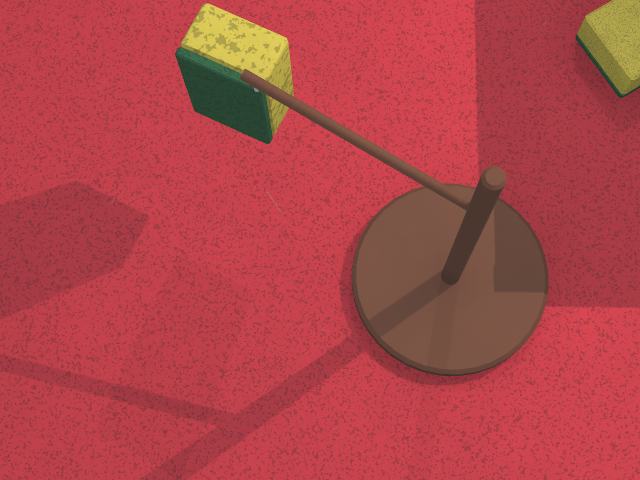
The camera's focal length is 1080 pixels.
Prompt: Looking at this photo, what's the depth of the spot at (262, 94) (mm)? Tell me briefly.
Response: Maybe 615 mm.

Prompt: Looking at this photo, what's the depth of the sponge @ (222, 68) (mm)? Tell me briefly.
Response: Maybe 612 mm.

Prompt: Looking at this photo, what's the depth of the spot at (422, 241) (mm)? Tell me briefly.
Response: Maybe 775 mm.

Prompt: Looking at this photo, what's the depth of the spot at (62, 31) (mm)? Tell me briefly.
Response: Maybe 838 mm.

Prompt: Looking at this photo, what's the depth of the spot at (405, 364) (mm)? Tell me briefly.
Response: Maybe 760 mm.

